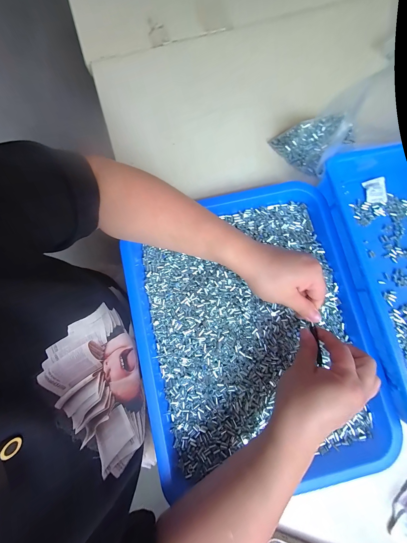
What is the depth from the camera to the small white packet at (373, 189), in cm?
34.0
